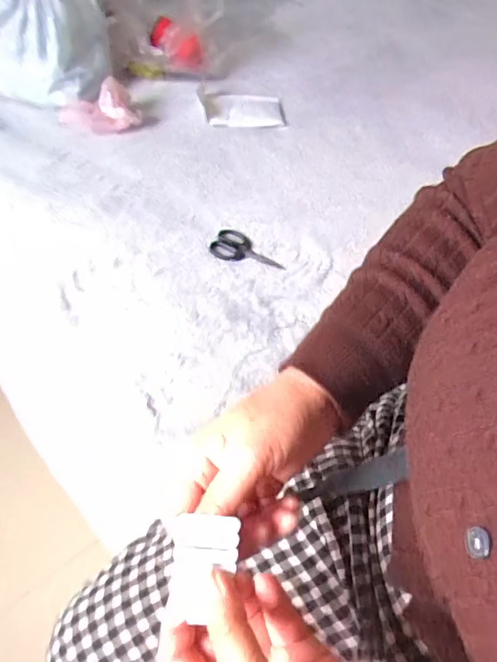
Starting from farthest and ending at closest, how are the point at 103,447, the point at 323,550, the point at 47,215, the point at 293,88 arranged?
the point at 293,88 > the point at 47,215 > the point at 103,447 > the point at 323,550

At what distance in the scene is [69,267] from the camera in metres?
0.644

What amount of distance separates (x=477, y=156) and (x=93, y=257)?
511 mm

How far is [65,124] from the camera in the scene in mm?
843

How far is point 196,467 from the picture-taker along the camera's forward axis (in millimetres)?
492

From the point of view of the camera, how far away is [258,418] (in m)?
0.266

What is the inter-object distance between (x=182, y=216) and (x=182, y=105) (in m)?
0.340

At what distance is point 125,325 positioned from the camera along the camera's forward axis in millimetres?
579

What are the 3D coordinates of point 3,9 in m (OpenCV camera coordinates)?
(-0.429, -0.564, 0.801)

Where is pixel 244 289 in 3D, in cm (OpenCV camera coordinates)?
(-0.6, -5.9, 65.6)

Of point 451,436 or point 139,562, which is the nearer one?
point 451,436

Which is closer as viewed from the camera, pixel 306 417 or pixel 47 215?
pixel 306 417

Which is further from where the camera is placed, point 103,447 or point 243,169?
point 243,169

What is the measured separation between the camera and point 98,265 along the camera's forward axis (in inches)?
25.58

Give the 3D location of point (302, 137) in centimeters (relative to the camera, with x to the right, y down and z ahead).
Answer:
(10.4, -36.9, 87.3)

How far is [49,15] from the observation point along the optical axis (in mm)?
829

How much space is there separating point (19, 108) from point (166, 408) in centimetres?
73.7

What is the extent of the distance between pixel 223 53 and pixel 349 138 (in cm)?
37.7

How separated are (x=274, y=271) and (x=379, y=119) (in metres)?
0.482

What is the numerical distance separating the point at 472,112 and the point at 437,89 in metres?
0.103

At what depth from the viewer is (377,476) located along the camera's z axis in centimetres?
30.6

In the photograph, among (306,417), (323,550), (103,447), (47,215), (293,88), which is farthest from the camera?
(293,88)

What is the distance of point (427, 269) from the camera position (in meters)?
0.313
